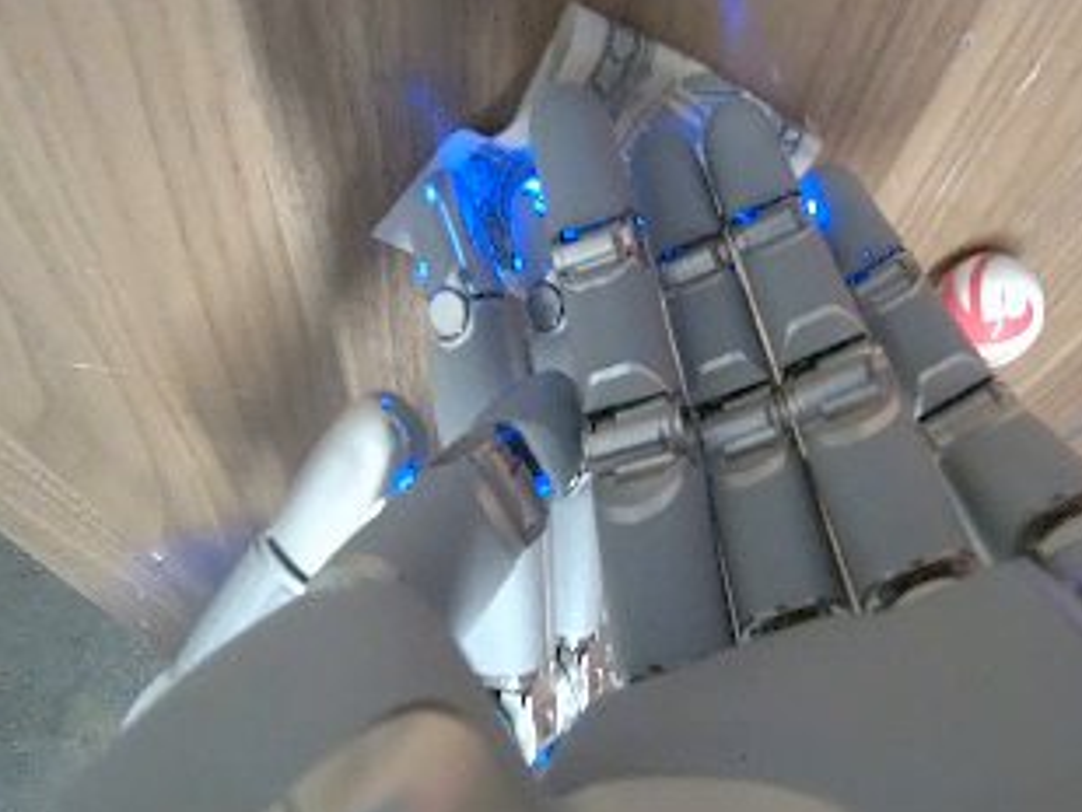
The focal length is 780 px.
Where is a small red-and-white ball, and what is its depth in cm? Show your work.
Location: (992, 292)
Endpoints: (971, 258), (1025, 352)
Apparent size = sqrt((1025 - 971)^2 + (352 - 258)^2) = 108 px
Physical size: about 3.0 cm
Depth = focal length * physical size / apparent size = 780 * 3.0 / 108 = 21.7 cm
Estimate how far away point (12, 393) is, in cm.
19.4
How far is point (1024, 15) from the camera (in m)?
0.166
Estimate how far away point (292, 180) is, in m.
0.158
